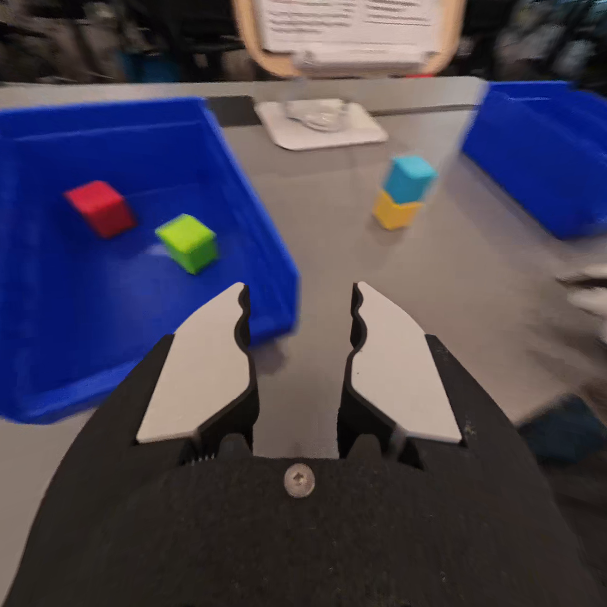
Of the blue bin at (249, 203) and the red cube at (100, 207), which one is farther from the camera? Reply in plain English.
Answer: Farther: the red cube
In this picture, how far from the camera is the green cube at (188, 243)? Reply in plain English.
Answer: 26.6 centimeters or so.
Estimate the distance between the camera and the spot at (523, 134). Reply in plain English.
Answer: It's roughly 40.3 centimeters from the lens.
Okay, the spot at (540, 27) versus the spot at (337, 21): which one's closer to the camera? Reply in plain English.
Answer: The spot at (337, 21), it seems.
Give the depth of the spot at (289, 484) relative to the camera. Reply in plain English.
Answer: The depth is 5.0 centimeters.
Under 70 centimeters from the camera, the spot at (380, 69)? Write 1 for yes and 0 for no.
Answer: 1
